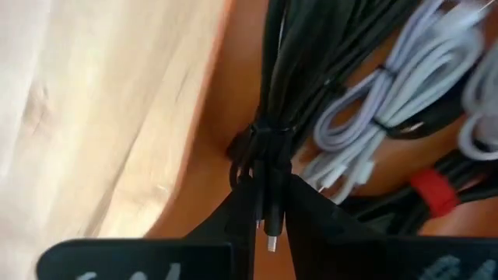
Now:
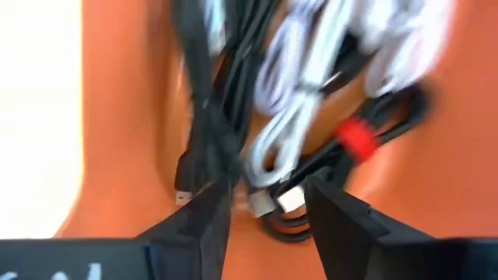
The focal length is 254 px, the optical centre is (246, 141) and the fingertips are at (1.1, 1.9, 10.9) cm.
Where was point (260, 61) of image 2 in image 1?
[338, 94]
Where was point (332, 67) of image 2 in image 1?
[414, 115]
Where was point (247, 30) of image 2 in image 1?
[338, 61]
